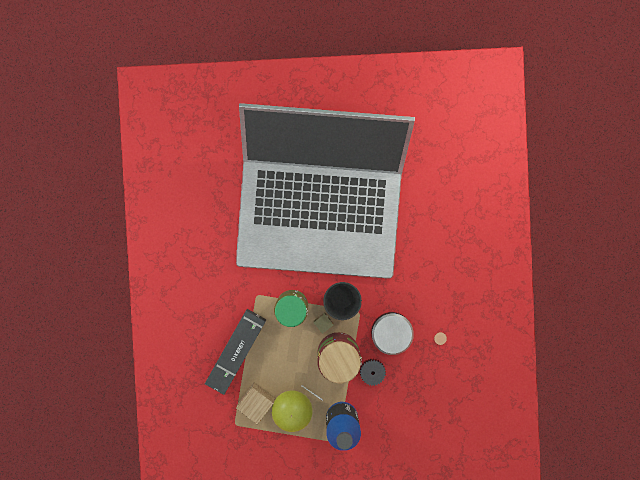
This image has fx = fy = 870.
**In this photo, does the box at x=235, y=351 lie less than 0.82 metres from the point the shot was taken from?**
no

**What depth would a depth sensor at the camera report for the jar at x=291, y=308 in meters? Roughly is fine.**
1.7 metres

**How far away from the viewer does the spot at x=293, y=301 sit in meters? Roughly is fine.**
1.7 metres

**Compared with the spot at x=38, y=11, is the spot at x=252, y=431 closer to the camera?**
yes

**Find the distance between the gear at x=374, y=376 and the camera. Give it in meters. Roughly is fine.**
1.8 metres

